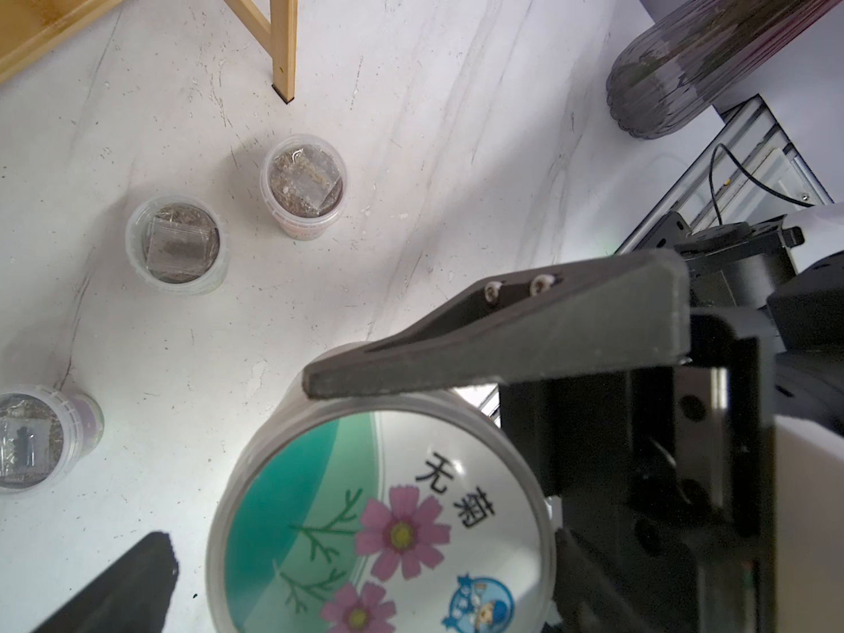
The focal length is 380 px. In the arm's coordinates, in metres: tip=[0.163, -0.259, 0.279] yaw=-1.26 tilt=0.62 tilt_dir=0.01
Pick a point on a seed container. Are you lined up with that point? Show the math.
Seed container: at (378, 551)
Where the gripper would land if lowered straight down: (367, 554)
Gap right in the picture ~ 0.000 m
Gap up in the picture ~ 0.003 m
Picture right, in the arm's axes = (cos(yaw), sin(yaw)) = (cos(-1.26), sin(-1.26)) = (0.306, -0.952)
Picture up, in the arm's axes = (-sin(yaw), cos(yaw)) = (0.952, 0.306)
Move = gap right * picture right + gap up * picture up = 0.000 * (0.306, -0.952) + 0.003 * (0.952, 0.306) = (0.003, 0.001) m
Goal = tip + move = (0.163, -0.259) + (0.003, 0.001) = (0.166, -0.258) m
Distance to move = sqrt(0.003**2 + 0.001**2) = 0.003 m
Lined up (within 0.02 m)? 0.003 < 0.02, so yes
